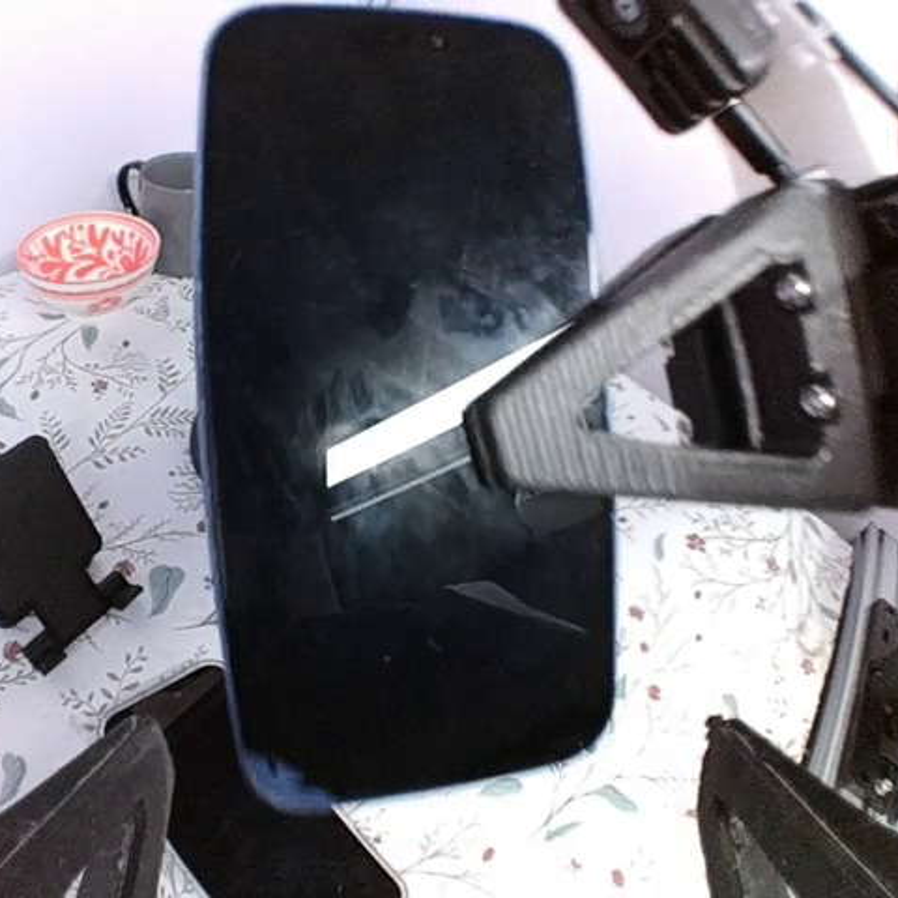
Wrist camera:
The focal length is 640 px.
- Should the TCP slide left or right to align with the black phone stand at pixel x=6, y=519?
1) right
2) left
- 2) left
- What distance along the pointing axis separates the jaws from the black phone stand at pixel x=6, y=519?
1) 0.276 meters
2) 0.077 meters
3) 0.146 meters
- 3) 0.146 meters
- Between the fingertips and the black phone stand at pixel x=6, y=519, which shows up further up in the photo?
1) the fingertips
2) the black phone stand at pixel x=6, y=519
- 2) the black phone stand at pixel x=6, y=519
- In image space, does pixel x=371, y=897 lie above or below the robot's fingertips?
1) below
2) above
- 1) below
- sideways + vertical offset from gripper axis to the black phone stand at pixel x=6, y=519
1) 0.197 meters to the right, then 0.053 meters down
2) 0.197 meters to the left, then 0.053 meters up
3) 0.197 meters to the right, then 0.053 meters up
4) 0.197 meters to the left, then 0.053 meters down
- 4) 0.197 meters to the left, then 0.053 meters down
